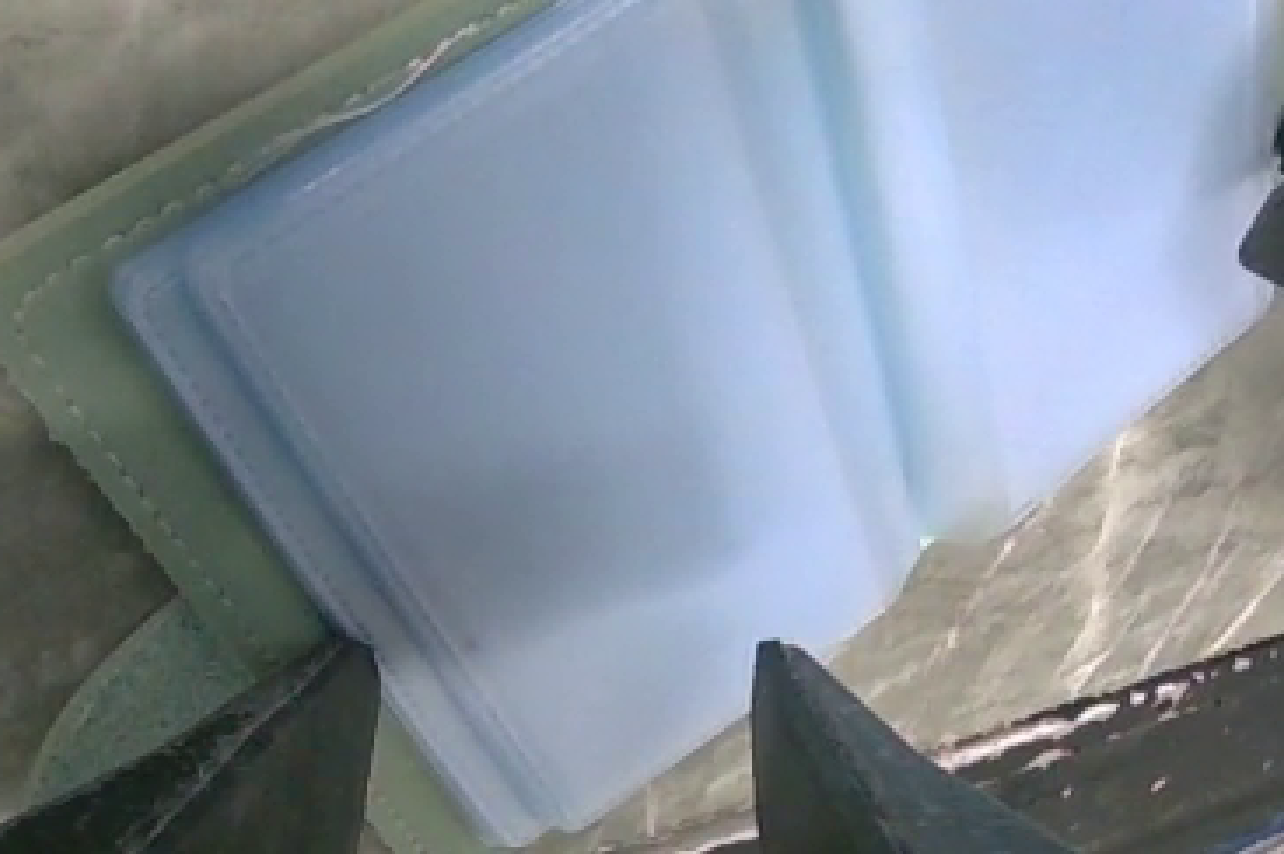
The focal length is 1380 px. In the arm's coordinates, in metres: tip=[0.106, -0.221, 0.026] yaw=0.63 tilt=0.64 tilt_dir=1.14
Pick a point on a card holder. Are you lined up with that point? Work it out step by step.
Card holder: pixel (771, 267)
Where the gripper would land if lowered vertically: (566, 623)
Error right in the picture ≈ 0.027 m
Error up in the picture ≈ 0.037 m
Picture right, in the arm's axes = (cos(yaw), sin(yaw)) = (cos(0.63), sin(0.63)) = (0.808, 0.589)
Picture up, in the arm's axes = (-sin(yaw), cos(yaw)) = (-0.589, 0.808)
Move = error right * picture right + error up * picture up = 0.027 * (0.808, 0.589) + 0.037 * (-0.589, 0.808) = (0.000, 0.046) m
Target = tip + move = (0.106, -0.221) + (0.000, 0.046) = (0.106, -0.175) m
Length of the move = sqrt(0.000^2 + 0.046^2) = 0.046 m
Lined up (within 0.02 m)? 0.046 >= 0.02, so no
